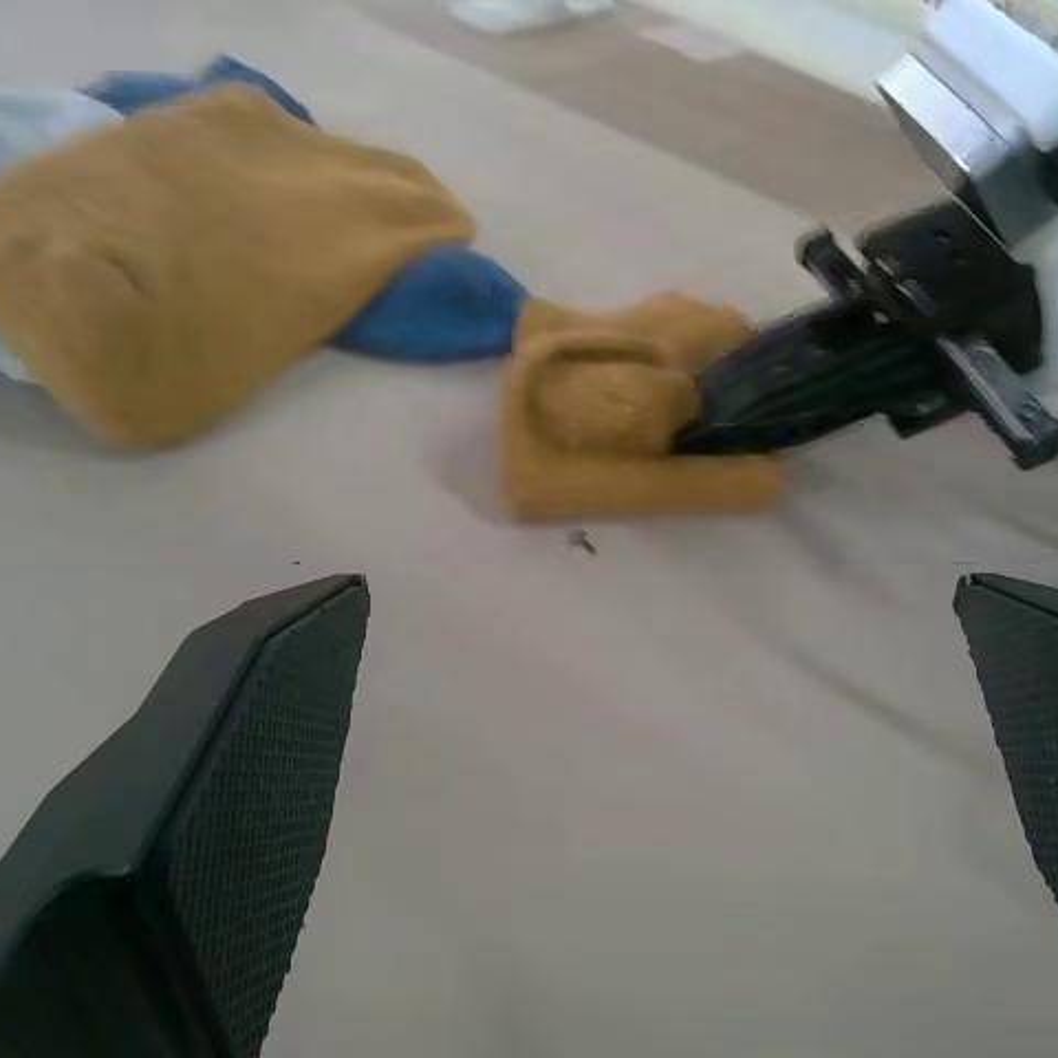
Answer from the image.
- object width the fabric at (173,254): 7.9 cm
- the fabric at (173,254) camera distance: 21.7 cm
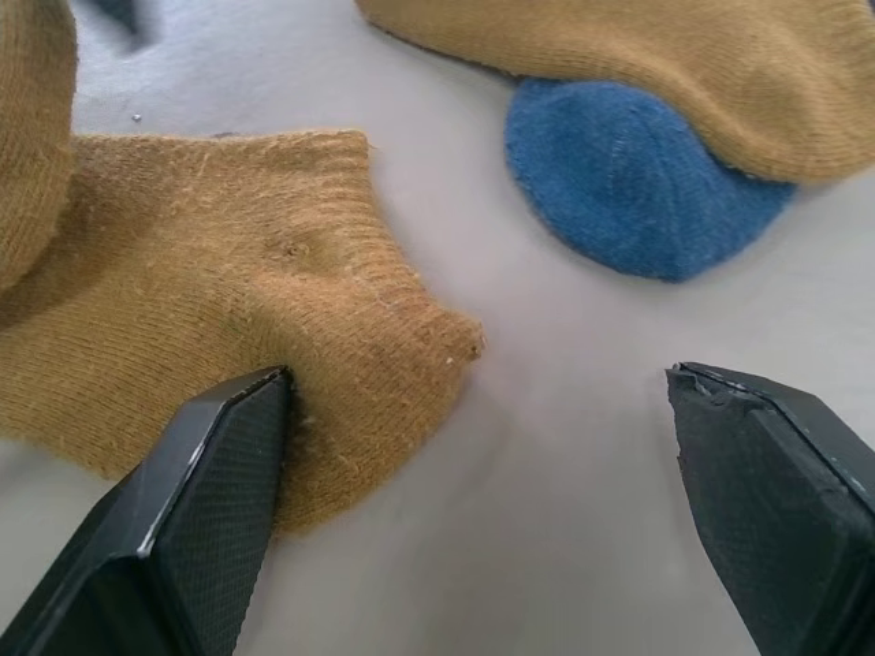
- object width the sock at (611,167): 3.9 cm
- the fabric at (208,260) camera distance: 10.8 cm
